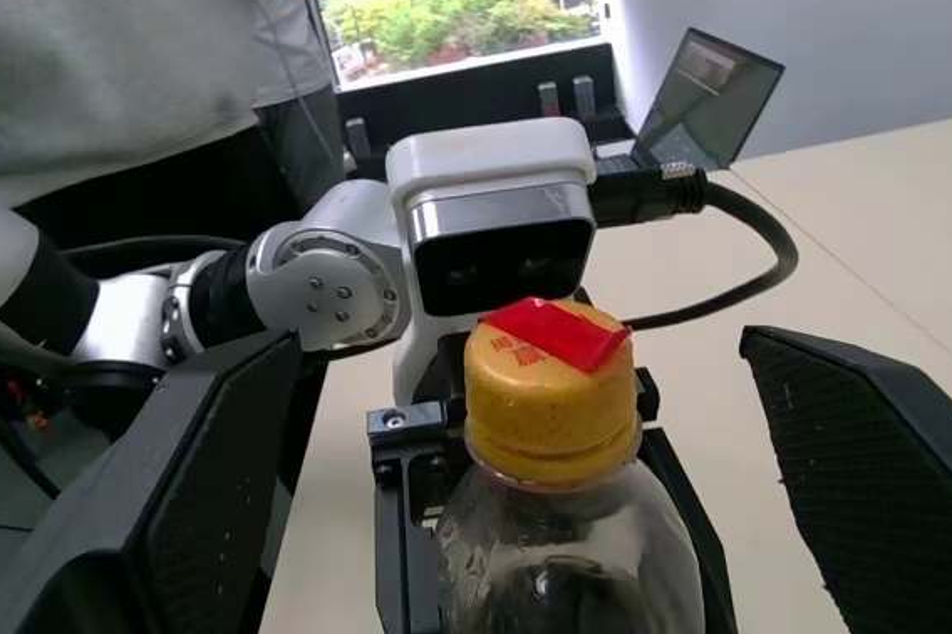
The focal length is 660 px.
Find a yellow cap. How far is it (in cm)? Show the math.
Pixel: (548, 423)
Endpoints: (468, 404), (634, 404)
Size in the image = 634 - 468 = 166 px
True size ~ 2.5 cm
Depth = focal length * true size / size in the image = 660 * 2.5 / 166 = 9.9 cm
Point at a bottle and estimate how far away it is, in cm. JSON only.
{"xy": [562, 495], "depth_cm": 10.1}
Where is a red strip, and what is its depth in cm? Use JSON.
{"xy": [562, 334], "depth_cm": 9.9}
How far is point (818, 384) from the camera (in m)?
0.084
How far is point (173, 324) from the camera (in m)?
0.305
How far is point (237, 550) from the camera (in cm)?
7.4
